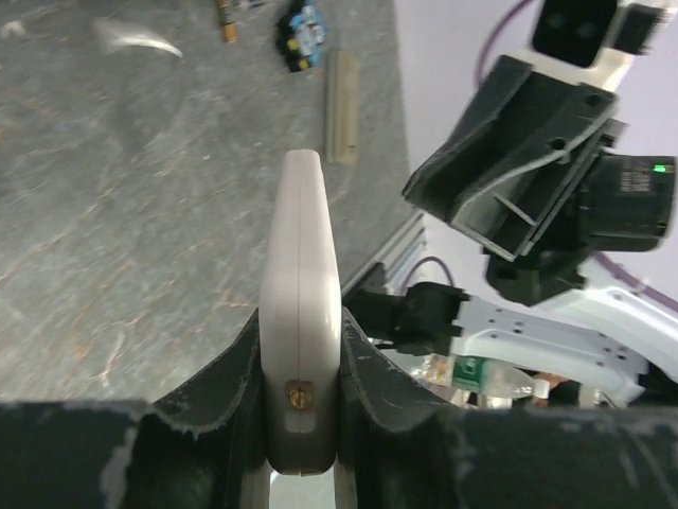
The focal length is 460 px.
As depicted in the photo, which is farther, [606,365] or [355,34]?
[355,34]

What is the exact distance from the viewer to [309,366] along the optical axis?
0.09 meters

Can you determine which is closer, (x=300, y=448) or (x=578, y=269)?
(x=300, y=448)

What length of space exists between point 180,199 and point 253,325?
269 mm

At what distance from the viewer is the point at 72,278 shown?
0.28 metres

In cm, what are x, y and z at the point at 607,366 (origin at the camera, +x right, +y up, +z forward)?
(28.3, -11.9, 50.2)

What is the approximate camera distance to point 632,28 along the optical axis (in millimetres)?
254

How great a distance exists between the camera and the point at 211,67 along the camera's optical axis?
0.38m

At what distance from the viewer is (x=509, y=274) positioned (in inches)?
15.05

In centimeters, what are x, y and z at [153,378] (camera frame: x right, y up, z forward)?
(-14.6, -9.7, 34.9)

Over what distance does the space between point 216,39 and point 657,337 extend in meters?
0.47

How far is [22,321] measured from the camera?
25.9cm

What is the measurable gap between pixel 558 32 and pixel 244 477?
0.29 metres

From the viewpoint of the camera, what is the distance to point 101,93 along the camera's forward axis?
29.2 cm

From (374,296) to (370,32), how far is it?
362mm

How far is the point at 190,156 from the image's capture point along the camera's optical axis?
0.36 m

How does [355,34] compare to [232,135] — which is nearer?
[232,135]

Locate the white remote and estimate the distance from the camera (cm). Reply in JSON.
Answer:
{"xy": [301, 234], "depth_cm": 11.1}
